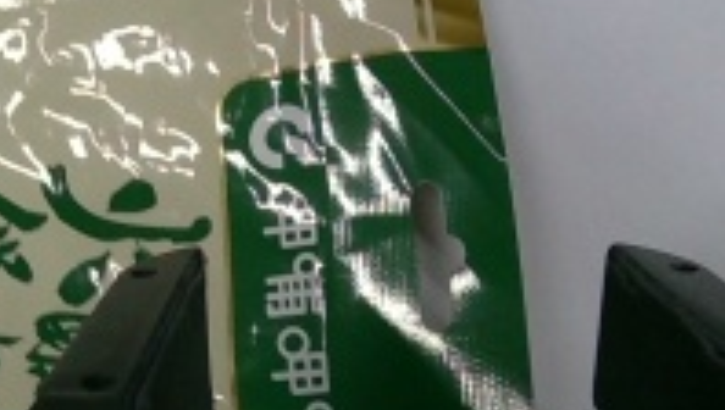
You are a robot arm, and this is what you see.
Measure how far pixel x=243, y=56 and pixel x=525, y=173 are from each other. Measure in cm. 5.5 centimeters
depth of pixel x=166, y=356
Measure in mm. 79 millimeters
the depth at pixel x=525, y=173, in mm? 144 millimeters
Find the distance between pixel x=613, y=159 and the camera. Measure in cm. 14.4 centimeters
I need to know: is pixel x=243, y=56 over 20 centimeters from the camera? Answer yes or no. No
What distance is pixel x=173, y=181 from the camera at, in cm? 13.9 centimeters
